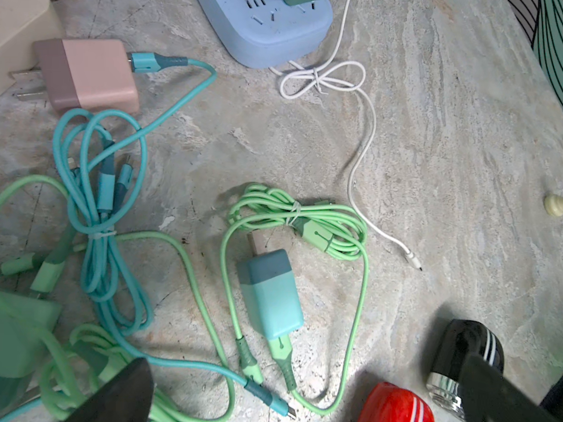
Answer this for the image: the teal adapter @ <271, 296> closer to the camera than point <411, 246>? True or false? true
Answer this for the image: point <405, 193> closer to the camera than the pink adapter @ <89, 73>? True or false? false
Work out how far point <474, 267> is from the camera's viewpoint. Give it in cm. 29.2 centimeters or so.
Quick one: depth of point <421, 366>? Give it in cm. That's 25.5 centimeters.
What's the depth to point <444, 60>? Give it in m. I'd say 0.339 meters.
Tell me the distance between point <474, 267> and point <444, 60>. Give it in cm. Approximately 22.3 centimeters.
